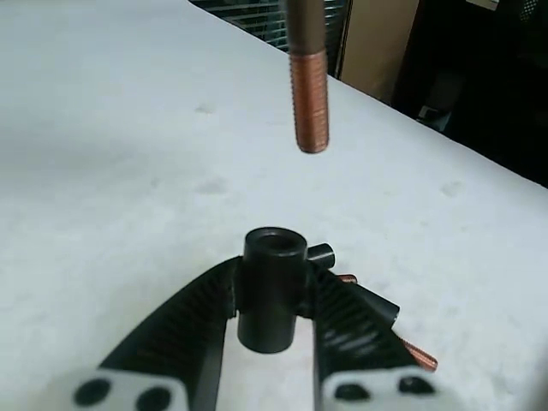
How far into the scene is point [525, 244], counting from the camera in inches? 12.7 inches
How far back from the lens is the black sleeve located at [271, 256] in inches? 4.6 inches
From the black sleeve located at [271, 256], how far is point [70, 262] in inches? 6.3 inches
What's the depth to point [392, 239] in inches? 11.6 inches
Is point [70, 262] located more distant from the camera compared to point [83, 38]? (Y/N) N
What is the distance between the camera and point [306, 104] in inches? 3.7 inches
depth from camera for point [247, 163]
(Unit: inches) 12.9 inches
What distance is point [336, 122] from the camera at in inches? 16.4 inches
